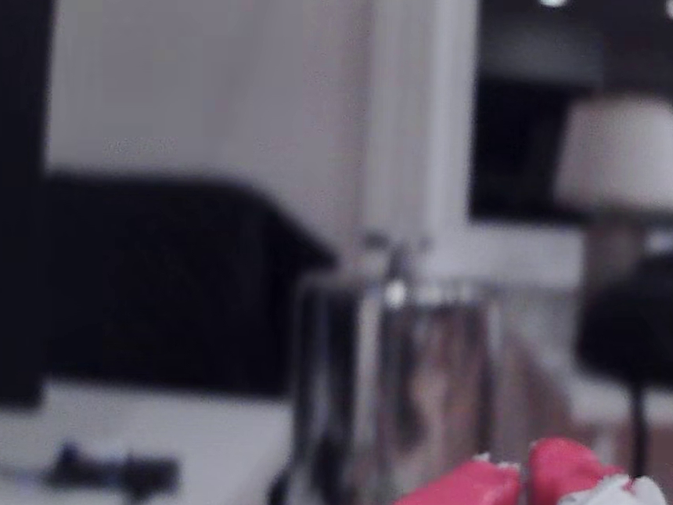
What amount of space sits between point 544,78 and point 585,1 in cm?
16.7

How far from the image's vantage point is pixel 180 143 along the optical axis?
1.684 meters

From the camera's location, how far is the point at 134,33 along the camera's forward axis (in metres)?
1.669

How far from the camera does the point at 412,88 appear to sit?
1606 millimetres

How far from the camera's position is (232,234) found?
4.159ft

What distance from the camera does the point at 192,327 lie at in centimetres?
126.9

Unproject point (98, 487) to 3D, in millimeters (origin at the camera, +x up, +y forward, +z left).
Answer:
(-164, 648, 172)

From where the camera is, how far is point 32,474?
656 mm

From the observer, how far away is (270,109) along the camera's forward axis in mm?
1659

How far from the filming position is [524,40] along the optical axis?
167.1cm

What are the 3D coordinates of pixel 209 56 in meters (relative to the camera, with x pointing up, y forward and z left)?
(0.345, 1.660, 0.229)

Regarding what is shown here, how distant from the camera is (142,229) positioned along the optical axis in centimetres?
126.1

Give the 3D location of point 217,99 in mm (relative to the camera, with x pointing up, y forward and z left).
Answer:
(269, 1667, 212)
